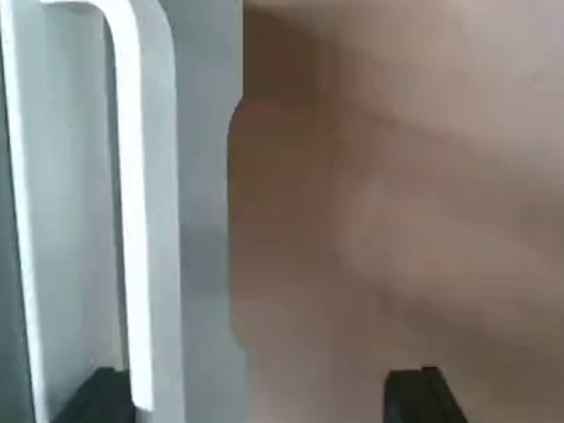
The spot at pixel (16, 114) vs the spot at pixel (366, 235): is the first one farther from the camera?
no
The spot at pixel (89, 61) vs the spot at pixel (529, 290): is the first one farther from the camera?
no
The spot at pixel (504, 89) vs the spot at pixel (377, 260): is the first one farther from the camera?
no
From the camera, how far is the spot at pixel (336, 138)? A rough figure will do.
~15 in
